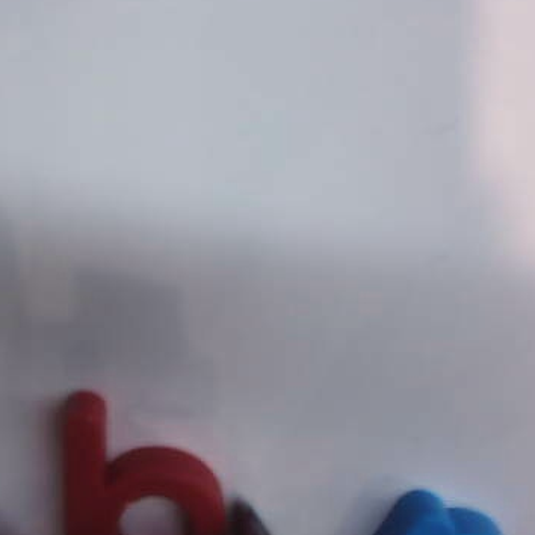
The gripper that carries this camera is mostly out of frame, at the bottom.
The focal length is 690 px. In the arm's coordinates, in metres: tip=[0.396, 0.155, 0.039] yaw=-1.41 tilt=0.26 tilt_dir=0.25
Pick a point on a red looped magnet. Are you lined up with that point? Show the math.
Red looped magnet: at (98, 488)
Where the gripper would land: (110, 513)
Gap right in the picture: about -0.001 m
Gap up in the picture: about 0.004 m
Picture right, in the arm's axes = (cos(yaw), sin(yaw)) = (cos(-1.41), sin(-1.41)) = (0.160, -0.987)
Picture up, in the arm's axes = (-sin(yaw), cos(yaw)) = (0.987, 0.160)
Move = gap right * picture right + gap up * picture up = -0.001 * (0.160, -0.987) + 0.004 * (0.987, 0.160) = (0.004, 0.002) m
Goal = tip + move = (0.396, 0.155) + (0.004, 0.002) = (0.400, 0.157) m
Length of the move = sqrt(0.004^2 + 0.002^2) = 0.004 m
Lined up (within 0.02 m)? 0.004 < 0.02, so yes
